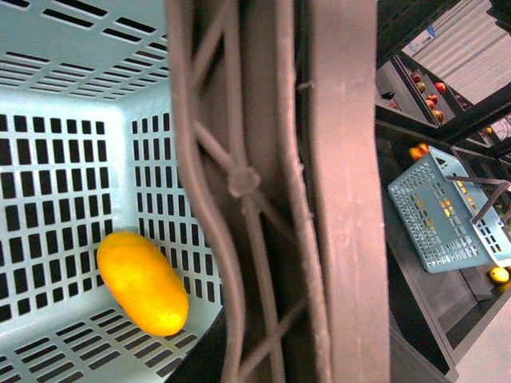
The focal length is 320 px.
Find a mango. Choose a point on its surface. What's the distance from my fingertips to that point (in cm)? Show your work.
Where the fingertips would meet: pixel (287, 253), depth ≈ 10.2 cm
Mango: pixel (142, 283), depth ≈ 27.2 cm
Forward = object depth − fingertip depth = 27.2 − 10.2 = 17.0 cm
Right of the fingertips ≈ -10.7 cm
Down from the fingertips ≈ 5.7 cm
Straight-line distance = √(forward² + right² + down²) = √(17.0² + (-10.7)² + 5.7²) = 20.9 cm
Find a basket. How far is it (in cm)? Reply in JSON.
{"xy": [48, 159], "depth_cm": 27.9}
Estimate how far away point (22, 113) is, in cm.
26.1
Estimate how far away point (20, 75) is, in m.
0.219
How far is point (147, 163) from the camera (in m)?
0.306
